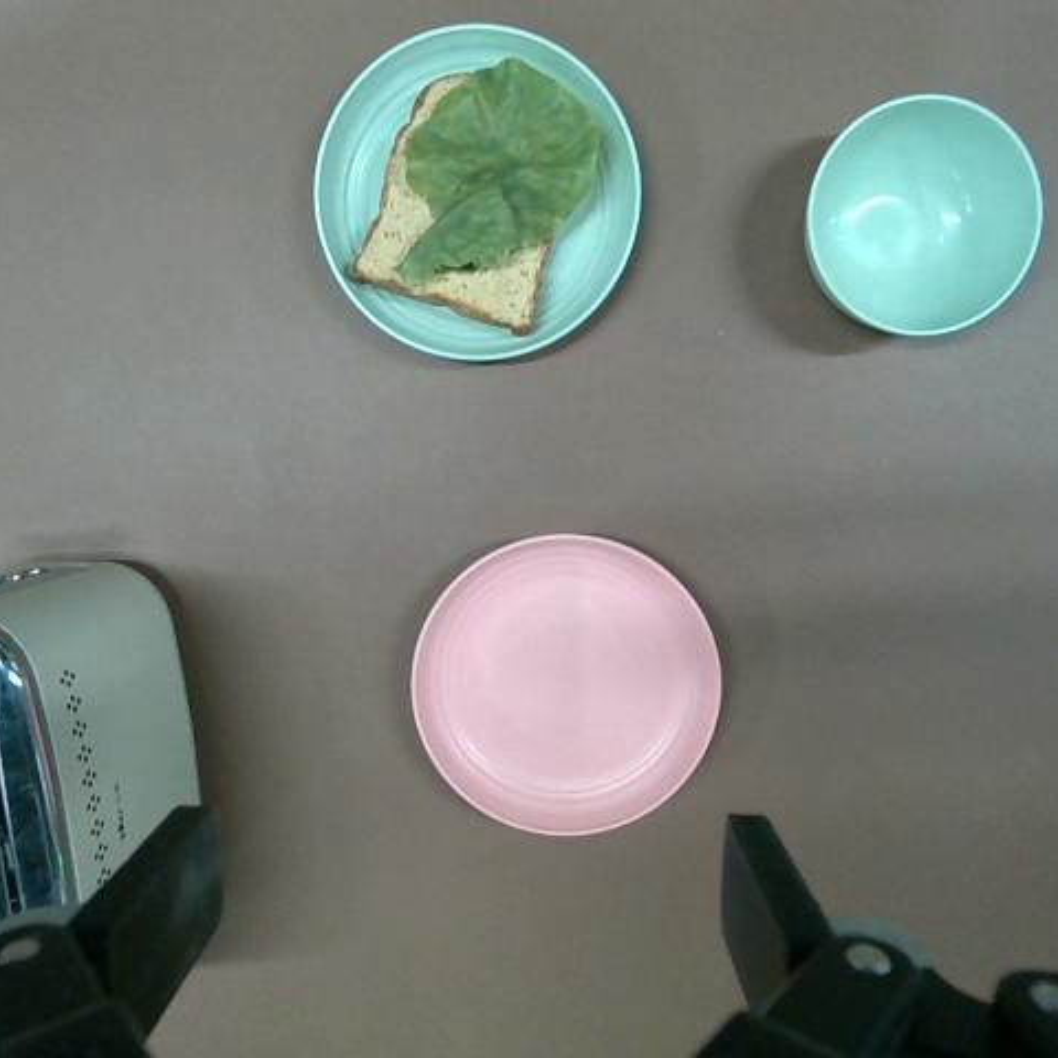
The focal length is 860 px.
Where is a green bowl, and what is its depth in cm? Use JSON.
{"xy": [920, 214], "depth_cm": 52.1}
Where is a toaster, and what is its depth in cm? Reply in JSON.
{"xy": [1, 748], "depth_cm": 39.6}
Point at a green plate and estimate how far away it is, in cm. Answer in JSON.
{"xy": [600, 247], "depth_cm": 52.9}
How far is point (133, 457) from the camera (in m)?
0.56
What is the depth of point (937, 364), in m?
0.54
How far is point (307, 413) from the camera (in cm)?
55.1
